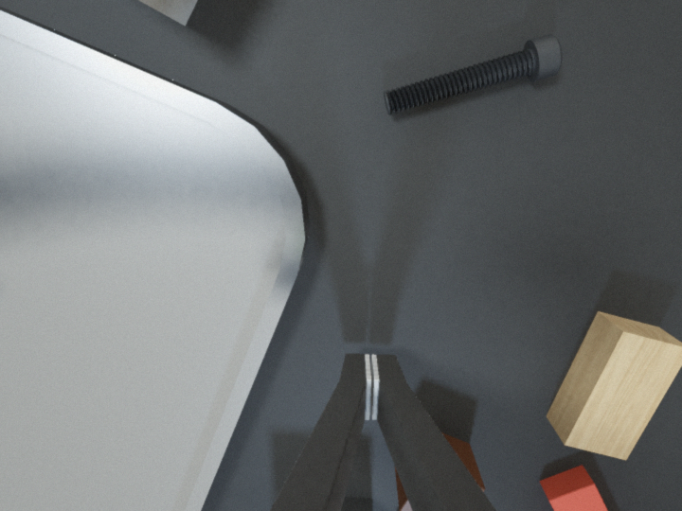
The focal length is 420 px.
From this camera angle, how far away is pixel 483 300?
164 millimetres

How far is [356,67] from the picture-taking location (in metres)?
0.14

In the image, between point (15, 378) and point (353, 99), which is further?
point (15, 378)

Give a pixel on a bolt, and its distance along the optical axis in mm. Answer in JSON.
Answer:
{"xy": [525, 62], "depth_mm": 130}

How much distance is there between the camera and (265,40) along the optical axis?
0.14 m

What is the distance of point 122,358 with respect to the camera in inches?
6.87

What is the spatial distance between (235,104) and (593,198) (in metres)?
0.13

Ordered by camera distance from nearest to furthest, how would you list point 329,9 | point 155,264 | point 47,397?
point 329,9, point 155,264, point 47,397

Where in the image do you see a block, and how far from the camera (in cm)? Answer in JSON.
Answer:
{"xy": [615, 385], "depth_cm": 15.4}

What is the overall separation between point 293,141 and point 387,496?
16.2 centimetres

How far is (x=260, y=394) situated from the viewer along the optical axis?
181mm

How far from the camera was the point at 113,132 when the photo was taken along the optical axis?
0.15m

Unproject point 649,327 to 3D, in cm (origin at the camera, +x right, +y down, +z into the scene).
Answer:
(11.6, 2.7, 16.0)

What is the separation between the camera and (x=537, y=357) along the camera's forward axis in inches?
6.70

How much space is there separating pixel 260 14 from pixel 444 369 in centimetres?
14.7

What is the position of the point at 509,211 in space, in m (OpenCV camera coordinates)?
(0.061, -0.016, 0.153)

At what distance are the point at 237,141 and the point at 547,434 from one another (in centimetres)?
17.4

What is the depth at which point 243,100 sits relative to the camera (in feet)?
0.48

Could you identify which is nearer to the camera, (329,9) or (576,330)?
(329,9)
